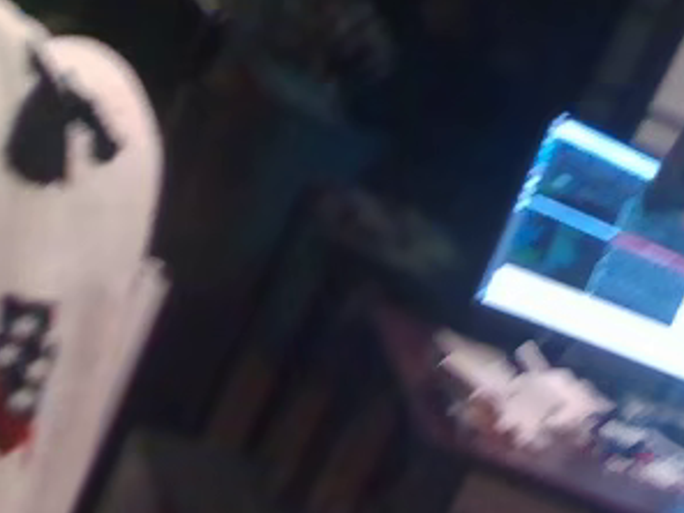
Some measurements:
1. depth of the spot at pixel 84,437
130.6 centimeters
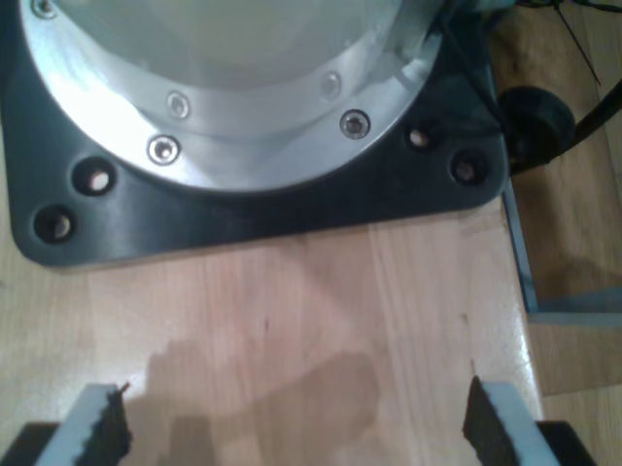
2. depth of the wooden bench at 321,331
17.4 centimeters
